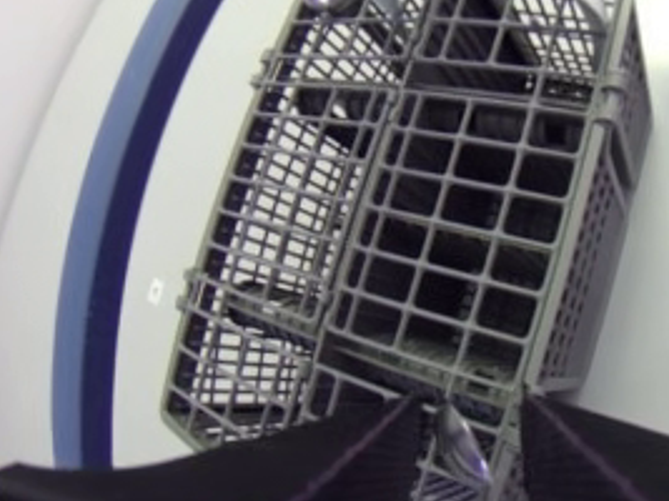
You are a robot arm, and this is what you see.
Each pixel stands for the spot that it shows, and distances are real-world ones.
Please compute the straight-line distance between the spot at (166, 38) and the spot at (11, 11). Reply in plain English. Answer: Estimated: 64.1 cm.
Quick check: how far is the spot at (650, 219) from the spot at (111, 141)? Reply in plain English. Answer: My estimate is 23.8 cm.
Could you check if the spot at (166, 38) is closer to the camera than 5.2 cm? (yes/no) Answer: No.
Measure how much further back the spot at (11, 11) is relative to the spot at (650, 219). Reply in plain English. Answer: Roughly 33.6 cm farther from the camera.
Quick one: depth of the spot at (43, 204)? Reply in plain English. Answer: The camera is 59.8 cm from the spot at (43, 204).
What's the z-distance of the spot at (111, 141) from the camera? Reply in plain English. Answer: It's 12.4 cm away.
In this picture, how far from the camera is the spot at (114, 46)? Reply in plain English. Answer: About 58.9 cm.
